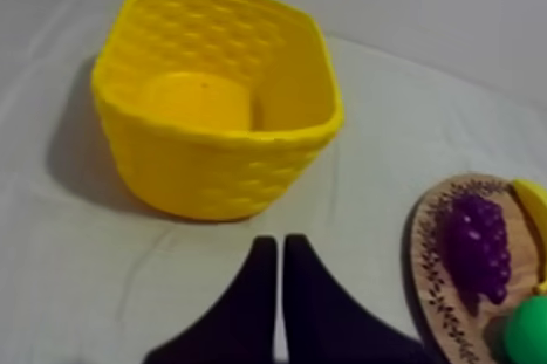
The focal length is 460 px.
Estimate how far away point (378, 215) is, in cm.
44.8
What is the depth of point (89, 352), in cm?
27.9
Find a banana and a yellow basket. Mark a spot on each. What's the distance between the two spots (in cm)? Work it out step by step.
Banana: pixel (540, 203), depth: about 49.3 cm
Yellow basket: pixel (218, 101), depth: about 48.7 cm
Gap across the image: about 40.8 cm
Depth gap = 49.3 - 48.7 = 0.6 cm
Straight-line distance = sqrt(gap across the image^2 + depth gap^2) = sqrt(40.8^2 + 0.6^2) = 40.8 cm
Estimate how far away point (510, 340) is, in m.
0.349
